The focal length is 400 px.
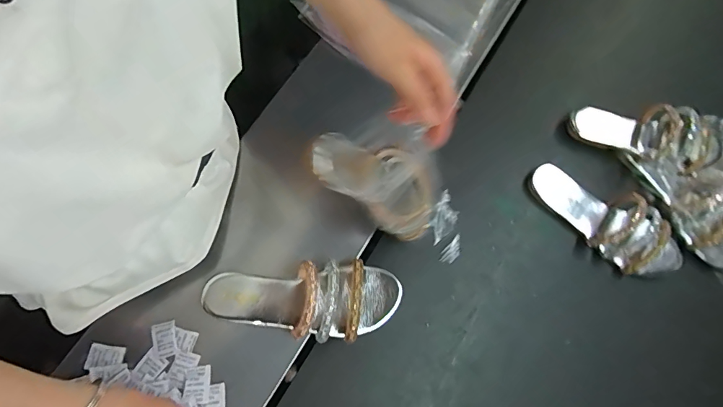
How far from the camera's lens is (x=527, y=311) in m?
0.584

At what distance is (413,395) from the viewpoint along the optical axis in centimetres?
53.5

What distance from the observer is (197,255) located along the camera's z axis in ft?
1.629

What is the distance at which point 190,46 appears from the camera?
0.898 feet

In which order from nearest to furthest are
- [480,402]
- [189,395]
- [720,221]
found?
[189,395] → [480,402] → [720,221]

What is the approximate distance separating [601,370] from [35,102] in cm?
67.6

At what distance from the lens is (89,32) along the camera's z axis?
20.5 cm

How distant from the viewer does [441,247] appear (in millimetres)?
598

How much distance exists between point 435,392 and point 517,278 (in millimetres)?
202

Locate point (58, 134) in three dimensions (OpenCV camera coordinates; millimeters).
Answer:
(-165, -38, 221)

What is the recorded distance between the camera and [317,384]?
0.537 metres

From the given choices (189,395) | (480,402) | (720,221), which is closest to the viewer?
(189,395)

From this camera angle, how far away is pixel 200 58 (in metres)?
0.291

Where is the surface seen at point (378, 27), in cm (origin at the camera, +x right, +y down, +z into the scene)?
(1.3, -13.9, 32.1)

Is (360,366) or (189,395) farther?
(360,366)

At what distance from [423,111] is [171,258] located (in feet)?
1.069

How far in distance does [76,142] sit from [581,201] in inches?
25.08

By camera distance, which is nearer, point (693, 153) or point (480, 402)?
point (480, 402)

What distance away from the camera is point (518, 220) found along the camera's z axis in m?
0.615

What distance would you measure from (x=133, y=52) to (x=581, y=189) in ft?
2.015

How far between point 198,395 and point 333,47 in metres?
0.523

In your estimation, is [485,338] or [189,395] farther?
[485,338]

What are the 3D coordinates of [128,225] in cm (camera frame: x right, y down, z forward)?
(-17.9, 1.7, 31.2)
